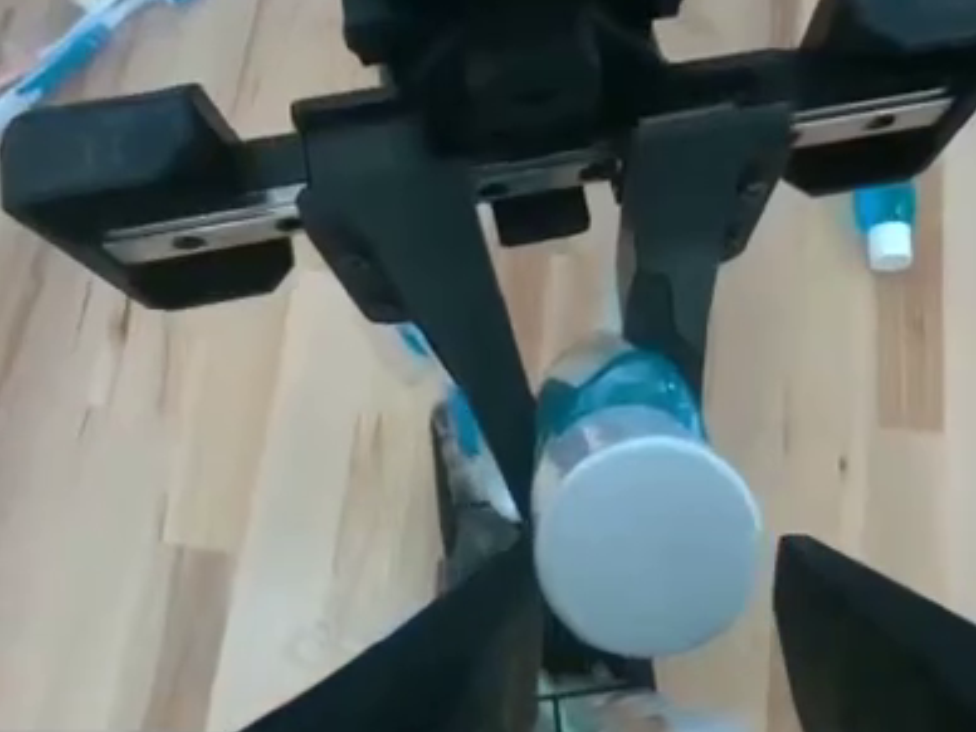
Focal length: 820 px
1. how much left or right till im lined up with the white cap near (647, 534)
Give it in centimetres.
0.4 centimetres left.
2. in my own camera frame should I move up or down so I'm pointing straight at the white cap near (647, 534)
Looks like up.
